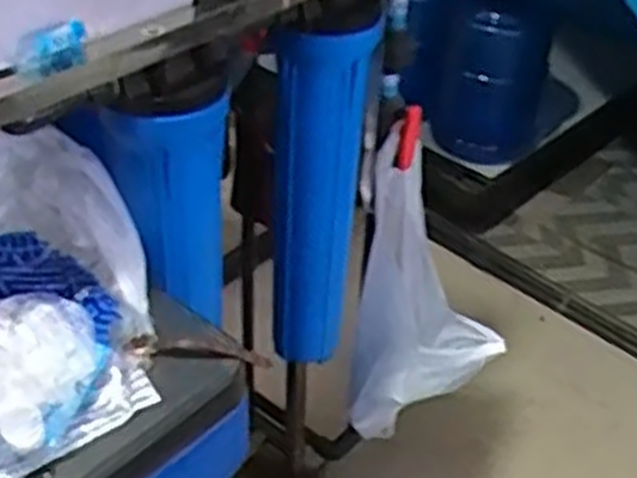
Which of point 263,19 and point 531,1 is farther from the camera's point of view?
point 531,1

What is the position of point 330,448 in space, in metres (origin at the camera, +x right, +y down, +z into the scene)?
(0.022, 0.383, 1.688)

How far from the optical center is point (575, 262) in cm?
226.6

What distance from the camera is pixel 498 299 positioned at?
6.918 feet

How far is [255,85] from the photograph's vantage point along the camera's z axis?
4.204 feet

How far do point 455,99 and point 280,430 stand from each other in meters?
1.04

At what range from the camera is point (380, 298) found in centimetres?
135.0

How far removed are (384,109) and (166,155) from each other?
400 millimetres

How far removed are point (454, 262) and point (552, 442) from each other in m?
0.52

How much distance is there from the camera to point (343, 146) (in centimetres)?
112.8

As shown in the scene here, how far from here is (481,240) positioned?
7.461 feet

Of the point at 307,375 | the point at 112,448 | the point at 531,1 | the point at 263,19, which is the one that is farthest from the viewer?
the point at 531,1

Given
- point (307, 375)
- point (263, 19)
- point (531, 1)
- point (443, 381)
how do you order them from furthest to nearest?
1. point (531, 1)
2. point (307, 375)
3. point (443, 381)
4. point (263, 19)

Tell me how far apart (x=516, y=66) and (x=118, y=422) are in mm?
1626

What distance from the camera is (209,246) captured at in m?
1.01

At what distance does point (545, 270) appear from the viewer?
2.24 meters

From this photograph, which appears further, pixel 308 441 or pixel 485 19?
pixel 485 19

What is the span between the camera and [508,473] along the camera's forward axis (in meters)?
1.73

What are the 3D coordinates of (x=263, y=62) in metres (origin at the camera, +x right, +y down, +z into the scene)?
(-0.075, -0.239, 1.257)

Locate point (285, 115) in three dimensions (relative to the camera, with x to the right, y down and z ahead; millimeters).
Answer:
(-39, -144, 1078)

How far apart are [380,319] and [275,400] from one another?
342 mm

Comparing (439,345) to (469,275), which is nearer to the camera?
(439,345)

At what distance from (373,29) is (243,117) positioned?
0.31 metres
